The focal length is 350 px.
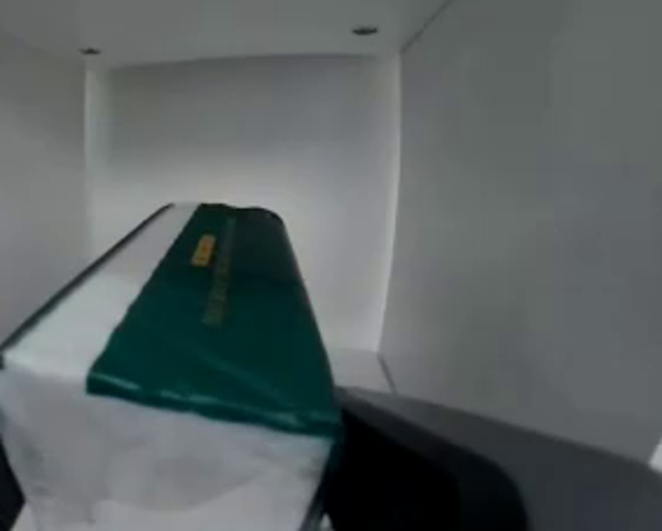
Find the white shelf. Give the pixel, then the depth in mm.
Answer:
[246,125], 264 mm

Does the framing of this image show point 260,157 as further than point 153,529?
Yes

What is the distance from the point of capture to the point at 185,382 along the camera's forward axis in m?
0.06

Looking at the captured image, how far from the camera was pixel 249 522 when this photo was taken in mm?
71

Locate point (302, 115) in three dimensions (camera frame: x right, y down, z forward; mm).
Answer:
(-17, -116, 267)

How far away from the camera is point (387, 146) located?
0.28 m

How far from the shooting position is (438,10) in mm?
170

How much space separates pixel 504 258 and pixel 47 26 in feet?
0.83

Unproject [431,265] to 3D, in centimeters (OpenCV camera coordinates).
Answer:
(5.6, 0.0, 21.0)

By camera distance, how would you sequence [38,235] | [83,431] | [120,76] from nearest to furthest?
[83,431], [38,235], [120,76]

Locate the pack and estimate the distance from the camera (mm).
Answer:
[188, 359], 65 mm

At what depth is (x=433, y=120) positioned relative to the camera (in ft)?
0.66

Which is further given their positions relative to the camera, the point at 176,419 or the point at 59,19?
the point at 59,19

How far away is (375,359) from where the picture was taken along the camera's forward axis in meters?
0.30

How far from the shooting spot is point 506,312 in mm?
135

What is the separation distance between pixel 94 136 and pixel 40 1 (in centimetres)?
16.1

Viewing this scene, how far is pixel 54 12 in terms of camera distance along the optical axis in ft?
0.38

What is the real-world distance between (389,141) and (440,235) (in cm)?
11.2
